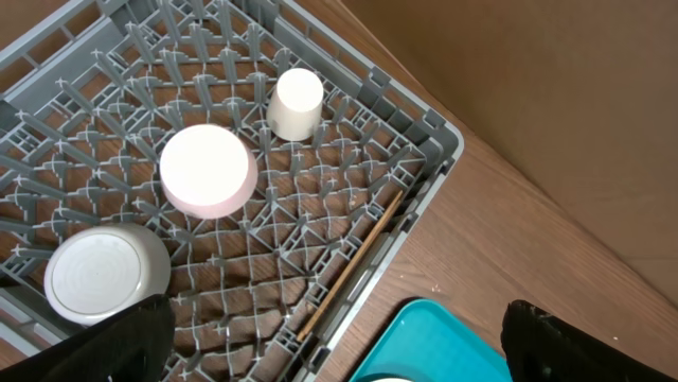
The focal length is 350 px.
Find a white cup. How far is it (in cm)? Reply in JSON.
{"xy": [208, 162], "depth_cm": 40.1}
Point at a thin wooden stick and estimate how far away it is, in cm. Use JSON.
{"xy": [389, 211], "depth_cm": 50.8}
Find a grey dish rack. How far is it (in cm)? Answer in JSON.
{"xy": [175, 64], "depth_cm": 48.1}
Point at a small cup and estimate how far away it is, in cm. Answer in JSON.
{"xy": [109, 270], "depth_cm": 35.2}
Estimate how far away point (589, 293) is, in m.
0.58
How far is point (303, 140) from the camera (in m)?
0.51
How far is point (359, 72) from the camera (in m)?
0.49
